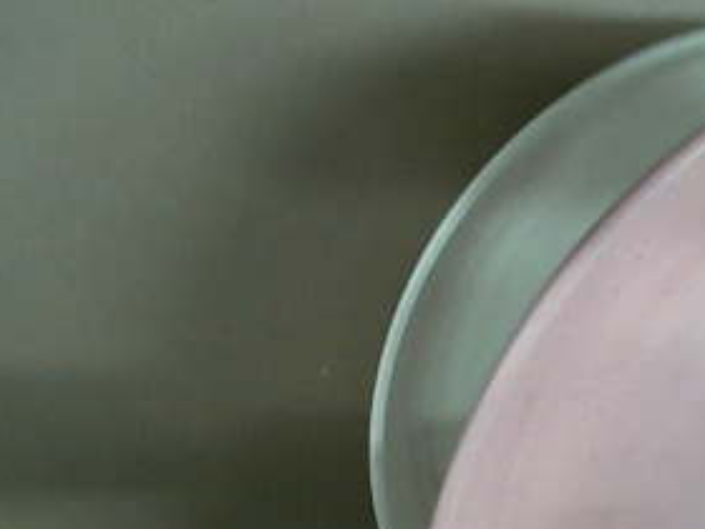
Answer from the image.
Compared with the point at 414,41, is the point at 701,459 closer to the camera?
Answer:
yes
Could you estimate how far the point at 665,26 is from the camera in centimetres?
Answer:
23 centimetres
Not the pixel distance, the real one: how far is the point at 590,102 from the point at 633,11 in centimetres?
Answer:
4 centimetres
